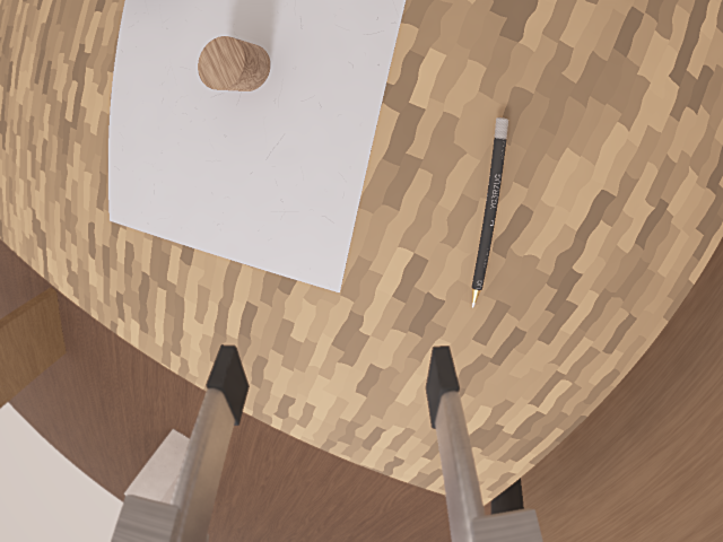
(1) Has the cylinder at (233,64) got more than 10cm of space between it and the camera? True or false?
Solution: True.
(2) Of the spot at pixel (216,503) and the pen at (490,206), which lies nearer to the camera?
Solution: The pen at (490,206).
